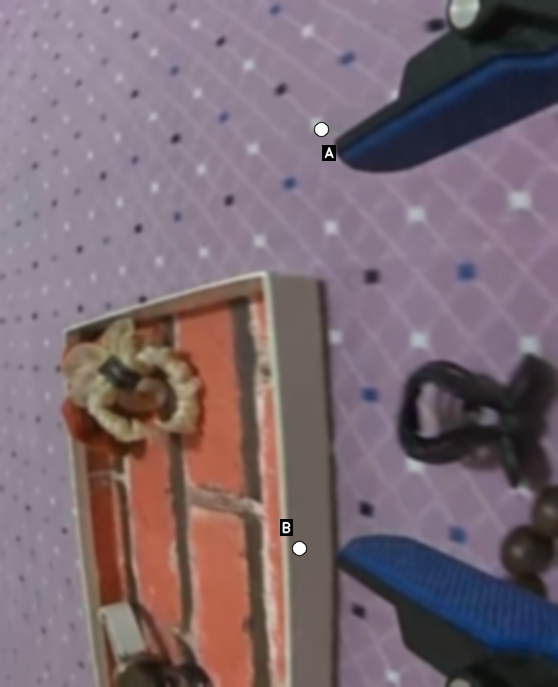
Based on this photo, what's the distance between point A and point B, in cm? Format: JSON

{"result_cm": 20.2}

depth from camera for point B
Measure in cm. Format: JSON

{"result_cm": 26.1}

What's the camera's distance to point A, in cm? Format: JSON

{"result_cm": 27.7}

